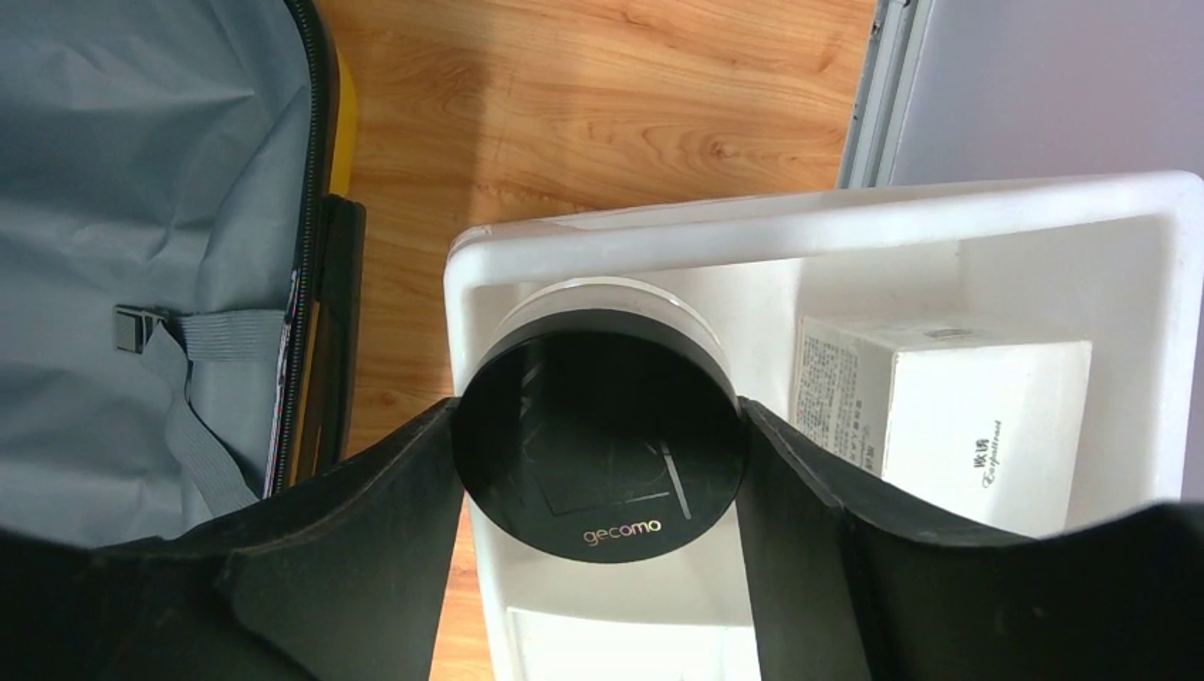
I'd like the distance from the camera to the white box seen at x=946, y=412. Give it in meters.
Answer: Close to 0.151 m.
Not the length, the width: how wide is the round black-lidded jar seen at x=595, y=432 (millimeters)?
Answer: It measures about 61 mm.
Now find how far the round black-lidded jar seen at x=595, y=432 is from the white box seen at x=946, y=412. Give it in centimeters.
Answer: It's about 9.1 cm.
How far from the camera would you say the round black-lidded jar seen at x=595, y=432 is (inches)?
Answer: Around 4.9 in.
